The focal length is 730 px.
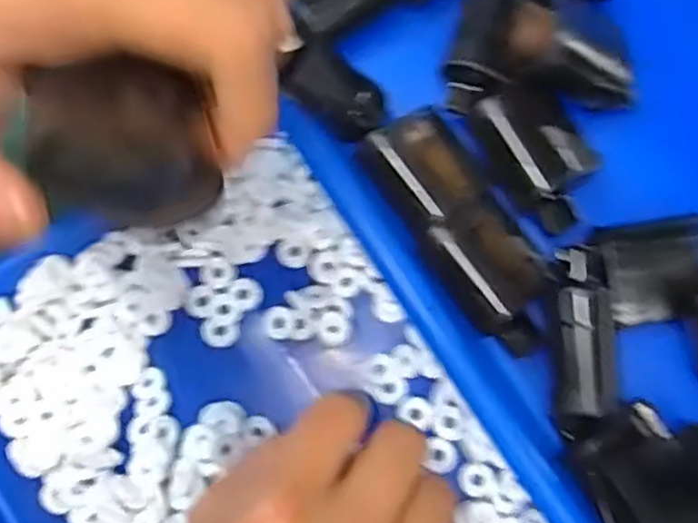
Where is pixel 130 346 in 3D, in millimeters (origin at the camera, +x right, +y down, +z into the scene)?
(-89, 35, 310)

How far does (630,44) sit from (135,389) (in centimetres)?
26.8

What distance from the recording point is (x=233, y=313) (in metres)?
0.312

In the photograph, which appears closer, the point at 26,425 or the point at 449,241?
the point at 449,241

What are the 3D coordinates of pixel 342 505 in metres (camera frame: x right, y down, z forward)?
(-0.002, 0.075, 0.226)

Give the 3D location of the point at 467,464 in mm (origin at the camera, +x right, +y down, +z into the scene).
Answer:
(49, 83, 296)

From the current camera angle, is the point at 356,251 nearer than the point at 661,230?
No

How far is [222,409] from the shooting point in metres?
0.301

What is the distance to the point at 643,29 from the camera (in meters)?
0.327

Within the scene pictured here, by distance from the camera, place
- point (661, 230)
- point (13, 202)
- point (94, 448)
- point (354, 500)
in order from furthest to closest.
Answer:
point (94, 448), point (661, 230), point (354, 500), point (13, 202)

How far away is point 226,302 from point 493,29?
0.157 m

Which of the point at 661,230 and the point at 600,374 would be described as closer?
the point at 600,374

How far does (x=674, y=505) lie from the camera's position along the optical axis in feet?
0.750

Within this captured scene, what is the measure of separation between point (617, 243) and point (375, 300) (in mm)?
104

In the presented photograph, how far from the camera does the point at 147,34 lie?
0.158 meters

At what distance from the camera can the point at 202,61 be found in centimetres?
16.4

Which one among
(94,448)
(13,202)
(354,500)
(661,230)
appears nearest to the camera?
(13,202)

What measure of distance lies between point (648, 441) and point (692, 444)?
0.014m

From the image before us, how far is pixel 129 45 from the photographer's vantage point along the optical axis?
0.522ft

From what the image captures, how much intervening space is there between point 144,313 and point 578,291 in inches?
6.94

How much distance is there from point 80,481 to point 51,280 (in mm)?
81

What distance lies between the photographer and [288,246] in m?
0.318

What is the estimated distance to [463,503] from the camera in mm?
293
